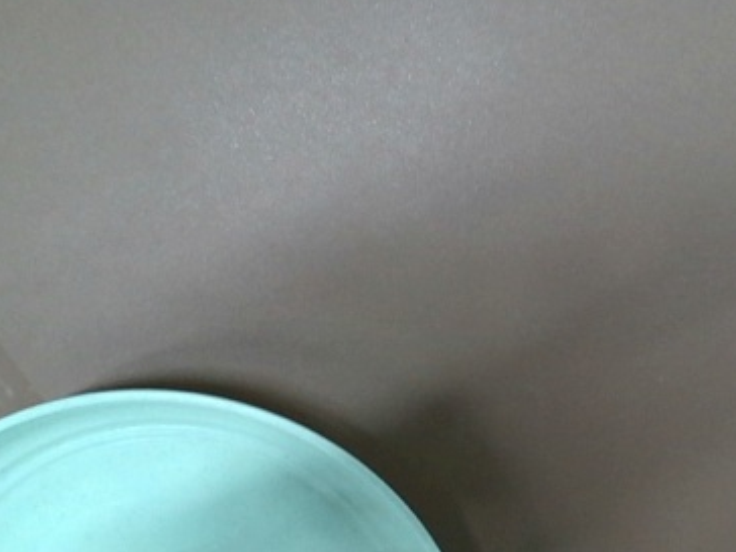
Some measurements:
From where the picture was taken, the mint-green plate at (3, 510) is about 24.9 cm away.
The point at (732, 79) is at a depth of 24.0 cm.
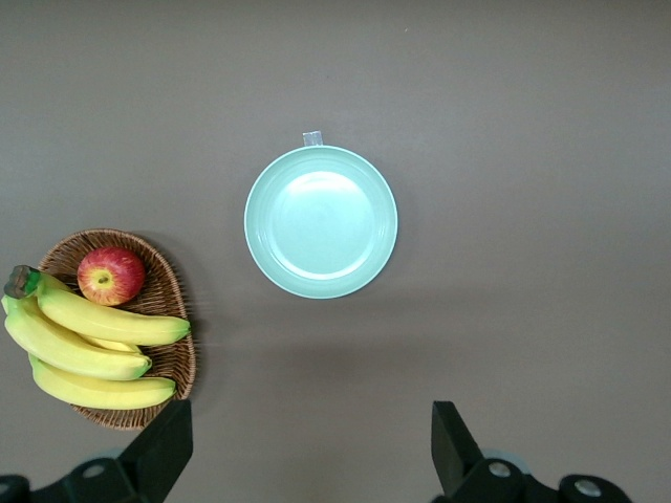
From where the picture was taken, the brown wicker basket at (168, 304) is about 55.0 cm away.
The pale green plate at (320, 222) is at a depth of 54.3 cm.
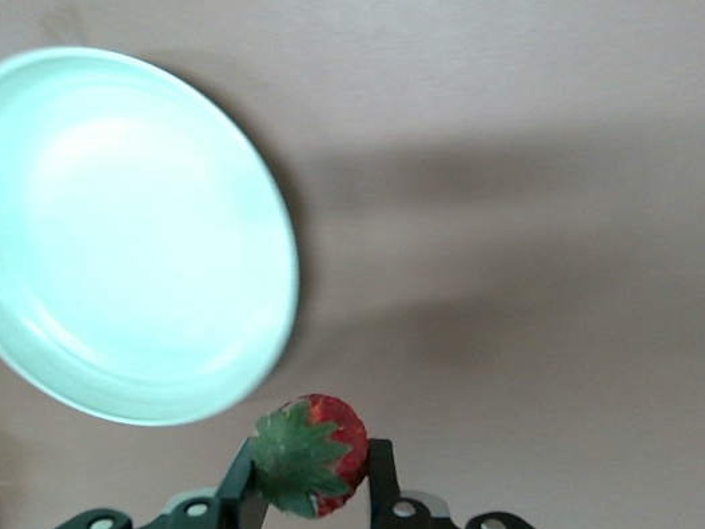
From where the picture was taken, the plate at (118, 234) is about 27.7 cm away.
The point at (333, 148) is at a depth of 24.8 cm.
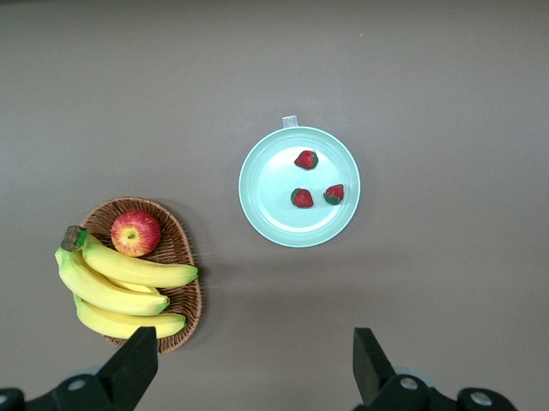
From where the picture was taken, the strawberries at (300, 197) is about 53.3 cm away.
The point at (158, 28) is at a depth of 56.2 cm.
